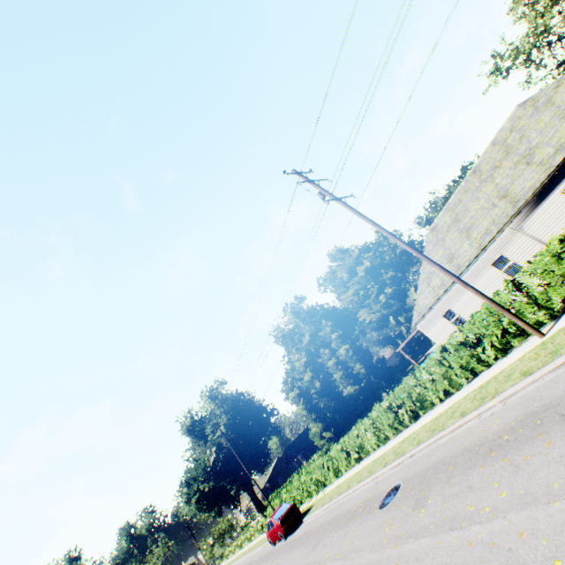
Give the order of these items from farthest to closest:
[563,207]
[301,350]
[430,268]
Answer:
[301,350]
[430,268]
[563,207]

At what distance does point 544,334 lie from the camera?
9.10 m

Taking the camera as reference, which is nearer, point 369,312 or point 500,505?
point 500,505

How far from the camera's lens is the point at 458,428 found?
30.9ft

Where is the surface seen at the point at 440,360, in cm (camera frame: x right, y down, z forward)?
(711, 351, 1268)

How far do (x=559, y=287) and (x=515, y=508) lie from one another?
769 centimetres

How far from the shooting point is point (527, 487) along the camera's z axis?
4.79 meters

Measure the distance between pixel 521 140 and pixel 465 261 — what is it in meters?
7.87

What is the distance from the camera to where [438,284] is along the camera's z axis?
21.2 m

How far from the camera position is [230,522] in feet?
240

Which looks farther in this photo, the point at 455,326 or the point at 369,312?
the point at 369,312

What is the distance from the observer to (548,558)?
356 cm

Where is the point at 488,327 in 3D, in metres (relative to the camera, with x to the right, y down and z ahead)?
(7.92, 1.71, 10.86)

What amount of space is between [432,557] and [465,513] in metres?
1.05

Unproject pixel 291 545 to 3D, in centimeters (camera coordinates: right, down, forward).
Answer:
(56, 1575, 1694)

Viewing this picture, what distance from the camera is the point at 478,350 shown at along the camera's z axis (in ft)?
37.4

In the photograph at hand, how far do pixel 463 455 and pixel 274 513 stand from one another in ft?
63.6

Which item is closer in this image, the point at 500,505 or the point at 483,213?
the point at 500,505

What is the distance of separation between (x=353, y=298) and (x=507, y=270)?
120 ft

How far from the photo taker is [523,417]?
21.8 ft

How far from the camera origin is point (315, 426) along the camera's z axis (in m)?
39.6

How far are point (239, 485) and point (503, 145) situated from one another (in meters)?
54.6

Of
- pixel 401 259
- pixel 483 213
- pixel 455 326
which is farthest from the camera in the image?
pixel 401 259
